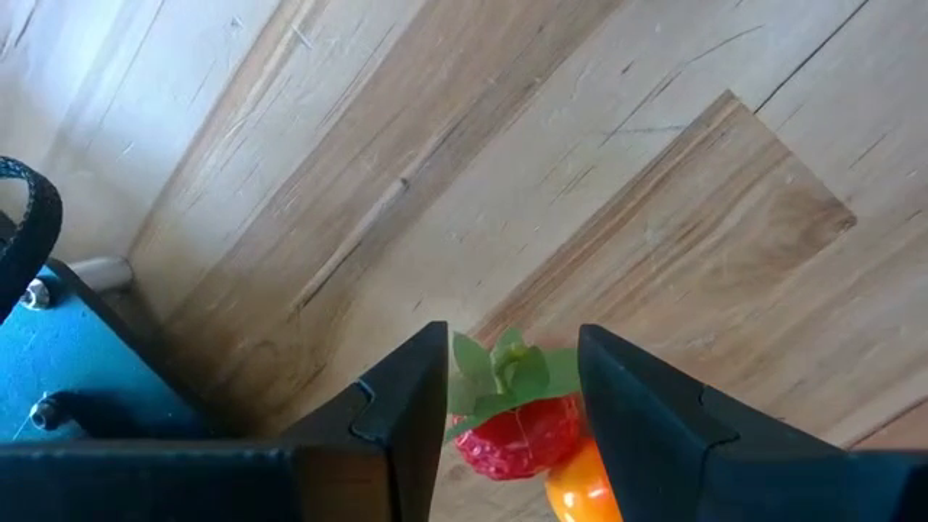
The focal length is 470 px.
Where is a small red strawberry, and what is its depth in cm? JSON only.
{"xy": [506, 421], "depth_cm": 11.2}
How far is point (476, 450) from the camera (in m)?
0.112
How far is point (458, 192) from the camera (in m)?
0.126
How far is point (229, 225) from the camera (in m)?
0.143
